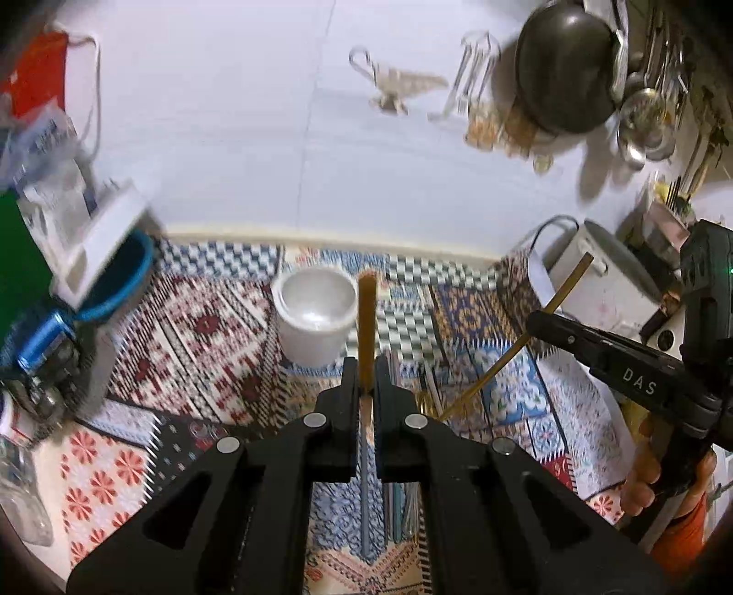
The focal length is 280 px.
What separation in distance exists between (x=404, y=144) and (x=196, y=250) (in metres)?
0.345

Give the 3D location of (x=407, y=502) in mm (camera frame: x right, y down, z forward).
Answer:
(42, 216, 232)

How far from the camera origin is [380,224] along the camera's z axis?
0.442 meters

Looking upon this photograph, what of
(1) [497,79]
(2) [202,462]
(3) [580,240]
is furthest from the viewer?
(3) [580,240]

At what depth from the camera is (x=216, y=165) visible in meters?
0.321

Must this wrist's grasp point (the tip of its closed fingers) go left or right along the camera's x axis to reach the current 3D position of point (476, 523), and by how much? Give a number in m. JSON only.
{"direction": "right", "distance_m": 0.023}

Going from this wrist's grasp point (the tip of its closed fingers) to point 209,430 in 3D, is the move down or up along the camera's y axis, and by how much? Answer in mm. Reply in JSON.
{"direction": "down", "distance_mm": 108}

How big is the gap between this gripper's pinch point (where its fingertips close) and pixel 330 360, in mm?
200

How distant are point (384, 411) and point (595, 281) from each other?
49.0 cm

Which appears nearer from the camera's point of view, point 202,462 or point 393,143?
point 202,462

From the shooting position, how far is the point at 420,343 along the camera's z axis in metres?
0.382

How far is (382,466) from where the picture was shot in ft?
0.212

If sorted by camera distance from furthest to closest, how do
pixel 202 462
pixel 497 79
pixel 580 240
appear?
pixel 580 240
pixel 497 79
pixel 202 462

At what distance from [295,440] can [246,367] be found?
0.264 meters

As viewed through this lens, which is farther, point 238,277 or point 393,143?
point 238,277

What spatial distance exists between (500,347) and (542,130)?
0.360m

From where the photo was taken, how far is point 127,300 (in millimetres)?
259

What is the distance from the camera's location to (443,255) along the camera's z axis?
0.492 meters

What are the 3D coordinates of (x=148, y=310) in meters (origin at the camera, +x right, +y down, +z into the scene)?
(-0.308, 0.021, 0.307)

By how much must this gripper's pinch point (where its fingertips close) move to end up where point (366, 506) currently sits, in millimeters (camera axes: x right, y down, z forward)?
(-1, 177, 92)

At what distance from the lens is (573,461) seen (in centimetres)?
28.2

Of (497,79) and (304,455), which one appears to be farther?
(497,79)

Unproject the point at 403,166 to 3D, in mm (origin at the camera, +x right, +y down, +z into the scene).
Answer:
(52, -184, 371)

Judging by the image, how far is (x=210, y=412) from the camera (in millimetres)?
251

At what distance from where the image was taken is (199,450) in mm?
219

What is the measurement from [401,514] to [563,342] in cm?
22.7

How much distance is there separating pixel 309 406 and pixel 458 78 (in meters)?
0.447
